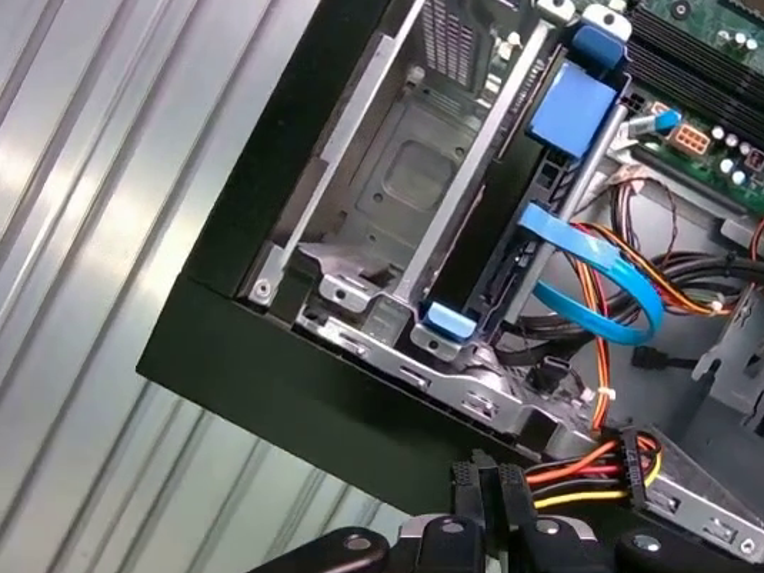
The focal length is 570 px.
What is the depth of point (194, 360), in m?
0.177
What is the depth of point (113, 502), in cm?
35.6
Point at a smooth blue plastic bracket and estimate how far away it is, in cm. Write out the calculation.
Location: (577, 107)
Endpoints: (553, 146), (590, 76)
Apparent span = √((590 - 553)² + (146 - 76)²) = 79 px
Physical span ≈ 2.6 cm
Distance = focal length × physical span / apparent span = 570 × 2.6 / 79 = 18.8 cm
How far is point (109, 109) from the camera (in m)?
0.344
